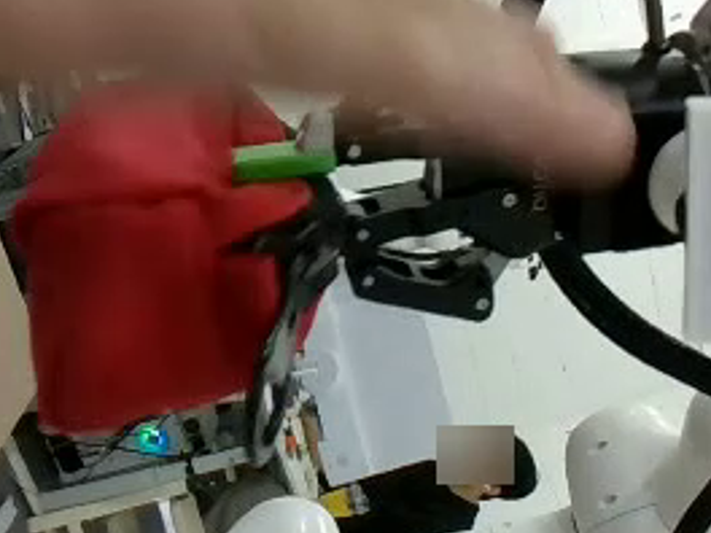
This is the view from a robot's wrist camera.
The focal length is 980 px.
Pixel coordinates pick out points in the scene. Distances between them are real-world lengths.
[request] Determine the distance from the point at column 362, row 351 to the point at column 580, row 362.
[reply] 1.79 metres
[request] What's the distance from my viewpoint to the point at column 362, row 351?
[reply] 2.46 metres
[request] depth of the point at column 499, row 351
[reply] 3.98 metres
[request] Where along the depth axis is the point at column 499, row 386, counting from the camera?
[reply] 4.02 metres
